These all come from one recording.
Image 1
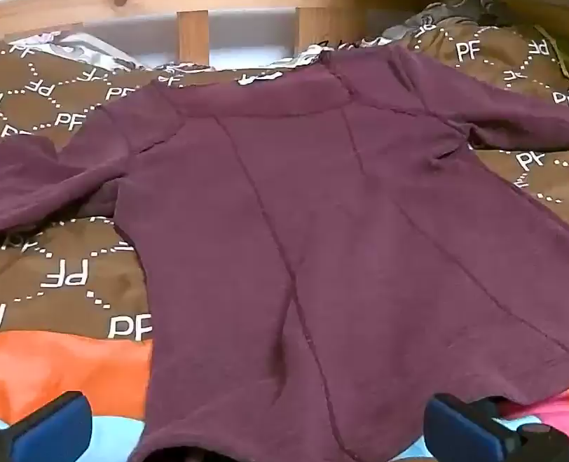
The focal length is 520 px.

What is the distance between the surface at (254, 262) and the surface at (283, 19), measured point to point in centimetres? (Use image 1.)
around 57.2 cm
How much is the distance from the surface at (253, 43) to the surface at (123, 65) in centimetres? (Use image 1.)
around 22.3 cm
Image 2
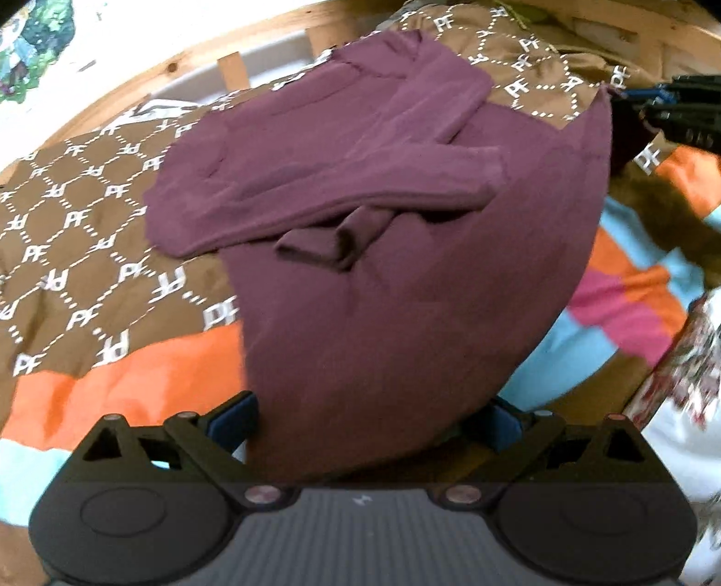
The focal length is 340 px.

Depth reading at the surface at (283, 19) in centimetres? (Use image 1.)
around 79.3 cm
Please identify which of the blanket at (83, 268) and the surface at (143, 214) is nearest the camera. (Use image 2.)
the blanket at (83, 268)
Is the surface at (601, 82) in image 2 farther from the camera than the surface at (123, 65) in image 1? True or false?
false
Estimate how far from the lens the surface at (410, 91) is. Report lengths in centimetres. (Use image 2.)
around 39.1 cm
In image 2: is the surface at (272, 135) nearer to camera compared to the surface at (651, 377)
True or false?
false
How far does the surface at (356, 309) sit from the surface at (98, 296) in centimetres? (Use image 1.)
around 17.0 cm
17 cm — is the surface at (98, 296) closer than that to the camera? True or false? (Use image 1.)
false
